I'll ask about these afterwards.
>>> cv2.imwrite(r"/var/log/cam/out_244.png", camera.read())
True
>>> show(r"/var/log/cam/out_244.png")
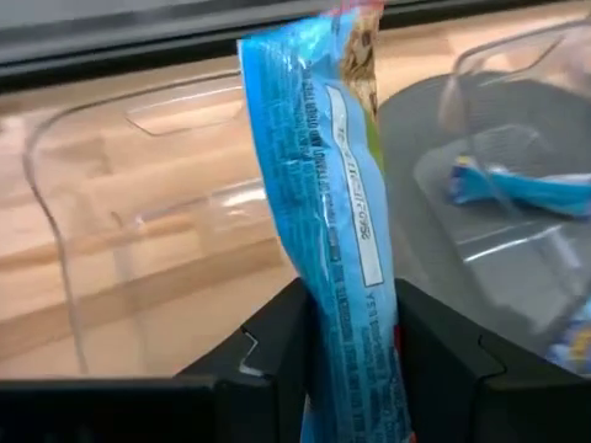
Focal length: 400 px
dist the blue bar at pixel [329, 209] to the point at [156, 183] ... 9.9 inches
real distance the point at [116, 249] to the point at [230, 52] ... 8.2 inches
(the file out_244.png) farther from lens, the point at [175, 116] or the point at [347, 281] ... the point at [175, 116]
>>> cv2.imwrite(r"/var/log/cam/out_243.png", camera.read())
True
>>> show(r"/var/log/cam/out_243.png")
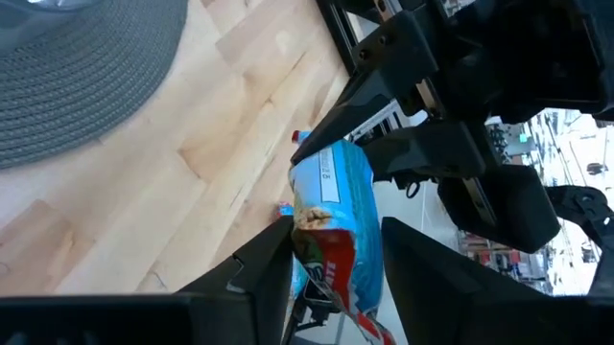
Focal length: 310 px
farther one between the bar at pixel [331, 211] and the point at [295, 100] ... the point at [295, 100]
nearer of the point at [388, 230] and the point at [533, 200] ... the point at [388, 230]
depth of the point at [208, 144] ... 11.8 inches
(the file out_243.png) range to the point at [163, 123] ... 10.3 inches
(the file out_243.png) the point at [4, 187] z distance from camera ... 6.8 inches
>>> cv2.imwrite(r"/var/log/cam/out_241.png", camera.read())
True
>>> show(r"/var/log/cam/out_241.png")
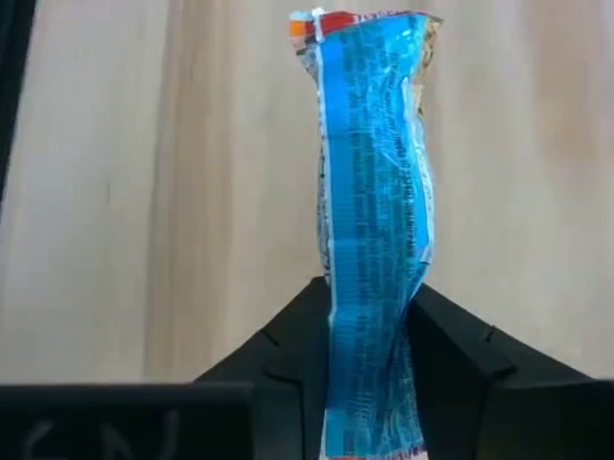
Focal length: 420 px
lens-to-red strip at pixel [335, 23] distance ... 3.8 inches
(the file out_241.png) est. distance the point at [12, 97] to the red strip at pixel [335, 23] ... 6.5 inches
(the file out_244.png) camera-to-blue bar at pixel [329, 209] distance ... 3.4 inches
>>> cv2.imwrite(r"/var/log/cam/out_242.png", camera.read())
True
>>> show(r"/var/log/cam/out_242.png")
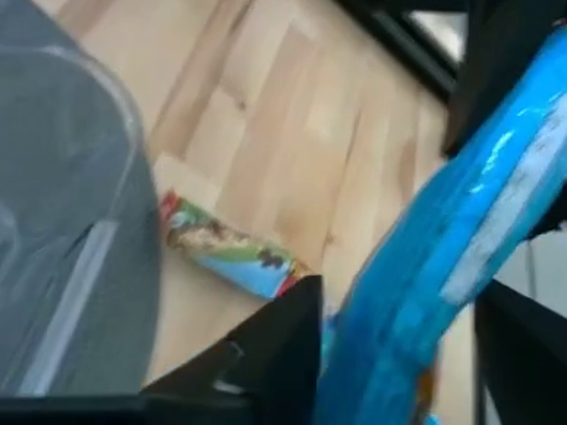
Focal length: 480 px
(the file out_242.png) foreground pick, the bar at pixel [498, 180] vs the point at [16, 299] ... the bar at pixel [498, 180]
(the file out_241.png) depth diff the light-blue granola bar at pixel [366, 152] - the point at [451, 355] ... 0.8 inches
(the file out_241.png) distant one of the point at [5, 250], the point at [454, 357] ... the point at [5, 250]
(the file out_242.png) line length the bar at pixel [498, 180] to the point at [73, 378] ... 8.4 inches
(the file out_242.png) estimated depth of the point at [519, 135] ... 3.4 inches
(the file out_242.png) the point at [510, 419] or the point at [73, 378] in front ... the point at [510, 419]
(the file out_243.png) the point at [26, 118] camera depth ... 7.2 inches
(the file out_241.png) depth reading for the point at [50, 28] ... 7.8 inches
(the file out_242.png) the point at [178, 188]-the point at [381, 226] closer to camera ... the point at [178, 188]
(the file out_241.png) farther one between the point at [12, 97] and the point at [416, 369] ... the point at [12, 97]
